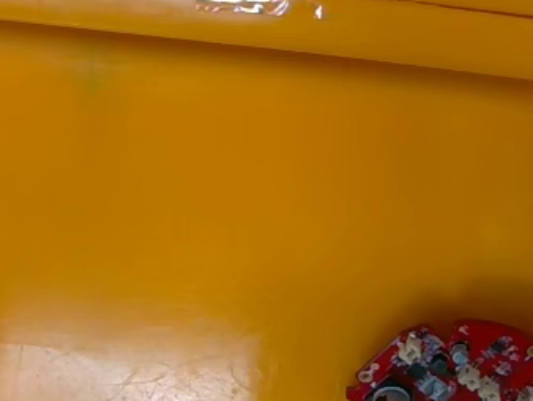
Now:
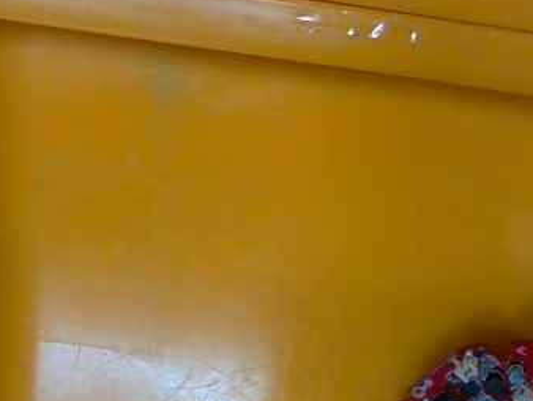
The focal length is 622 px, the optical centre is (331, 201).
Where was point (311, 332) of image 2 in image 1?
[255, 321]
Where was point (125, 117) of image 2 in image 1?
[53, 110]
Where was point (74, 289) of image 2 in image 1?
[13, 287]
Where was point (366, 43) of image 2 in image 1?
[272, 20]
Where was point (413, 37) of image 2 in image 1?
[318, 13]
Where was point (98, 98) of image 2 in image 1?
[24, 92]
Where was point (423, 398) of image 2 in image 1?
[370, 382]
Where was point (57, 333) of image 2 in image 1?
[0, 334]
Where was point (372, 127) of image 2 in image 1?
[303, 111]
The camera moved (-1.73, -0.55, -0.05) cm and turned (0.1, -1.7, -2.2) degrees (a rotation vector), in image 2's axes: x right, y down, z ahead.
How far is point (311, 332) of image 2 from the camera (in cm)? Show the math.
Same point in image 1: (255, 321)
Lens distortion: small
Corrected for the turn = (255, 321) rotated by (-0.1, 1.7, 2.2) degrees = (269, 319)
Parallax in x = 269 − 311 = -42 px
Pixels from centre = 269 − 331 = -62 px
Depth = (focal length × move right − pixels from centre × move ahead) ÷ parallax = (622 × (-1.73) − (-62) × (-0.05)) ÷ (-42) = (-1076.06 − 3.1) ÷ (-42) = -1079.16 ÷ (-42) = 25.7 cm
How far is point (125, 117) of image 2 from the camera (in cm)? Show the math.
Same point in image 1: (53, 110)
Lens distortion: small
Corrected for the turn = (53, 110) rotated by (-0.1, 1.7, 2.2) degrees = (79, 102)
Parallax in x = 79 − 125 = -46 px
Pixels from centre = 79 − 331 = -252 px
Depth = (focal length × move right − pixels from centre × move ahead) ÷ parallax = (622 × (-1.73) − (-252) × (-0.05)) ÷ (-46) = (-1076.06 − 12.6) ÷ (-46) = -1088.66 ÷ (-46) = 23.7 cm
